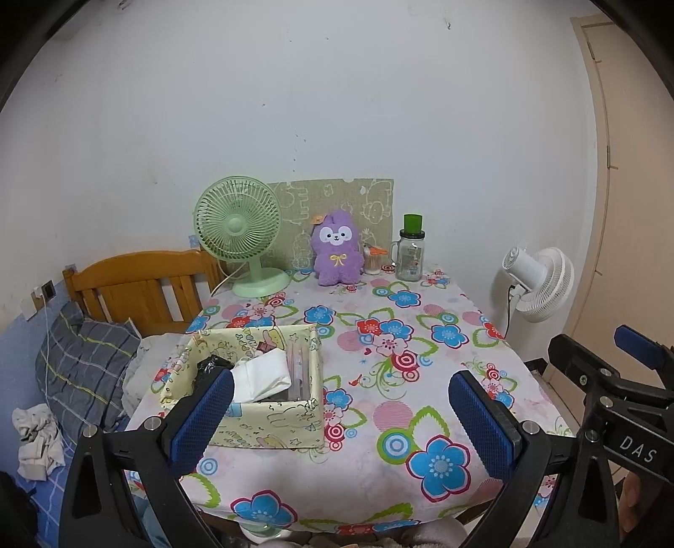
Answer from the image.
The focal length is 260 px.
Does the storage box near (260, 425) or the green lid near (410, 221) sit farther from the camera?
The green lid.

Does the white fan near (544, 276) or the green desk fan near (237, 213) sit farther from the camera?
The white fan.

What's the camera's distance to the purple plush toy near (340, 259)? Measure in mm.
Roughly 703 millimetres.

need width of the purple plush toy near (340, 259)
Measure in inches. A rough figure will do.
Roughly 5 inches.

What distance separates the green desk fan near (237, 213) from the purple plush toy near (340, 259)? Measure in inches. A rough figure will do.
Roughly 12 inches.

